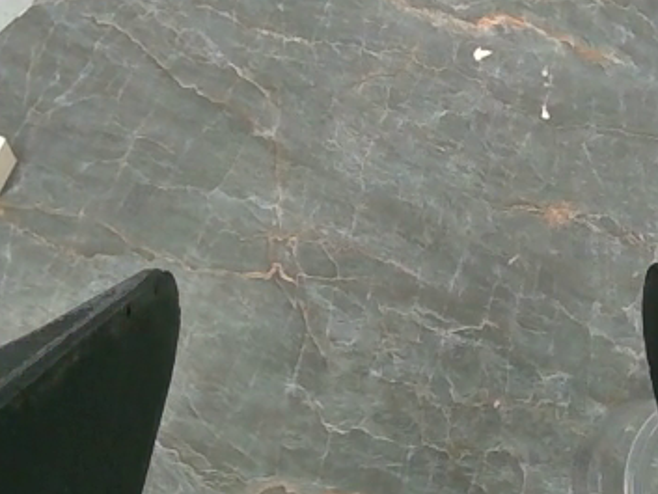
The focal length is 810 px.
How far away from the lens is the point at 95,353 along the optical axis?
0.117 meters

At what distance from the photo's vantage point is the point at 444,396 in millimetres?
385

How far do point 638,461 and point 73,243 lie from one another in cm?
29.0

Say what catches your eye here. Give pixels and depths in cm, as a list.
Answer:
- cup [632, 485]: 39.6 cm

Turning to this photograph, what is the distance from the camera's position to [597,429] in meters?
0.398

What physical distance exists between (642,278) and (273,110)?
0.214 meters

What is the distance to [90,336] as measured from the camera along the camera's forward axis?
0.115 meters

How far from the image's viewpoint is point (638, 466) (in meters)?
0.398

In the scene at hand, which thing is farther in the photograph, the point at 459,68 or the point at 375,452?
the point at 459,68

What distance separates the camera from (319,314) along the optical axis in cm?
38.1

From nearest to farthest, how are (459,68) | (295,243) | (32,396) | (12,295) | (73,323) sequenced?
(32,396) < (73,323) < (12,295) < (295,243) < (459,68)

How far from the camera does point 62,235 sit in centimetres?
36.5

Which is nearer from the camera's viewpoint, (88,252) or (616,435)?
(88,252)

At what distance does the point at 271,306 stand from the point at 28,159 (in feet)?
0.410

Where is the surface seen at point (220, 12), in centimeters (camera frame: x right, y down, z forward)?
(-5.3, -11.7, 40.1)

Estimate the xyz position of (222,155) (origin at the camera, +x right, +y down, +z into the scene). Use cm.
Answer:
(-4.9, -4.4, 38.7)

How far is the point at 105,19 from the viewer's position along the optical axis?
389 mm

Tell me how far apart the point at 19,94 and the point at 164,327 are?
0.264m
